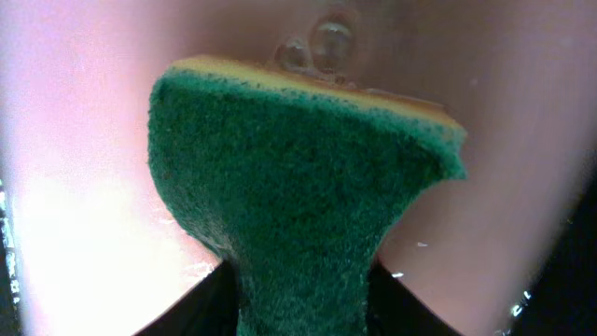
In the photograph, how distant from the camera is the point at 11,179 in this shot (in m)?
0.099

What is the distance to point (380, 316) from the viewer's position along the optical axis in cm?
7.3

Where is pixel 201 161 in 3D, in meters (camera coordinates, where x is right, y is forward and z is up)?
(-0.022, 0.066, 0.002)

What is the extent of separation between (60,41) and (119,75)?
0.018m

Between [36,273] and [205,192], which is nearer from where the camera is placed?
[205,192]

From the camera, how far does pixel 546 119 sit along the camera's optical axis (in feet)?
0.261

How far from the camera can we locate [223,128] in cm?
6.2

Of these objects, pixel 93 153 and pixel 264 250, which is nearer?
pixel 264 250

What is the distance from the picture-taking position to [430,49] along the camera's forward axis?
0.250ft

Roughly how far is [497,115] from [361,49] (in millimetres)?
41

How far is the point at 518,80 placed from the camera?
0.077 metres

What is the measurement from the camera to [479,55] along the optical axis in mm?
76

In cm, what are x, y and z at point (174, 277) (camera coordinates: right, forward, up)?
(-4.5, 10.7, -3.9)

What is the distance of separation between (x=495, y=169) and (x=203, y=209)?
80mm

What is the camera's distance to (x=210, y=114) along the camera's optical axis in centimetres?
6.2

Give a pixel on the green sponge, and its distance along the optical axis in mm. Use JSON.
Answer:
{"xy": [298, 187], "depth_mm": 63}

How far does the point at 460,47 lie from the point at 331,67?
1.28 inches
